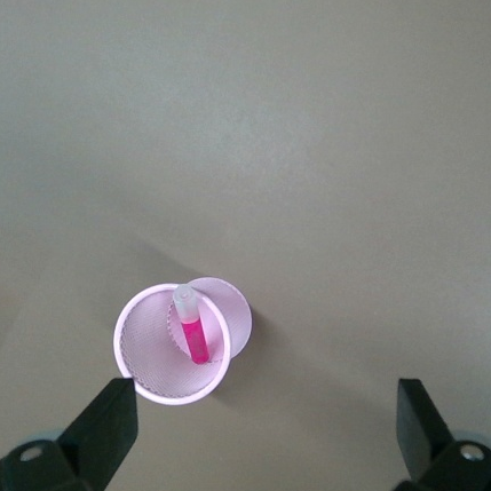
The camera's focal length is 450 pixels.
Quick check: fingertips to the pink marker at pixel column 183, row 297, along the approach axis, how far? 0.145 m in the pointing direction.
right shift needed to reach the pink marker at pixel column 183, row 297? No
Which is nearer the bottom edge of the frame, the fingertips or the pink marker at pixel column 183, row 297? The fingertips are nearer the bottom of the frame than the pink marker at pixel column 183, row 297.
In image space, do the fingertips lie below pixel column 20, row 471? No.
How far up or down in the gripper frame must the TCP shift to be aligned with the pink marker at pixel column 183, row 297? A correction of 0.009 m up.
